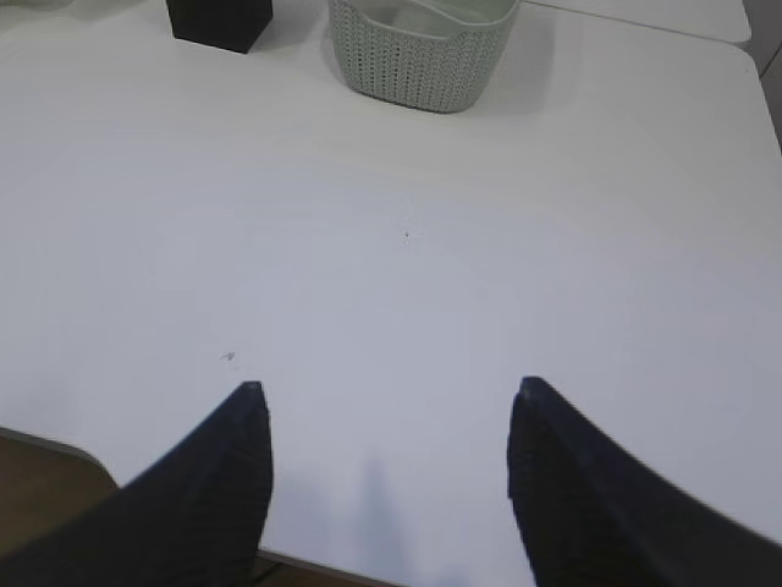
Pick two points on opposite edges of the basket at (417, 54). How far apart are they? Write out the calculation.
True size ≈ 13.4 cm
Edges: (337, 56), (499, 56)
Apparent size = 499 - 337 = 162 px
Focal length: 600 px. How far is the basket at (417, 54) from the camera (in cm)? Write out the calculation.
Depth = focal length × true size / apparent size = 600 × 13.4 / 162 = 49.6 cm
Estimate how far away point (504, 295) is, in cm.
40.6
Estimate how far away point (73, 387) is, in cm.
33.9
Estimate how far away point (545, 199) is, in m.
0.467
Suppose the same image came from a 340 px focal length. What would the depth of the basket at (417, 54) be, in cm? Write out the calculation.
Depth = focal length × true size / apparent size = 340 × 13.4 / 162 = 28.1 cm
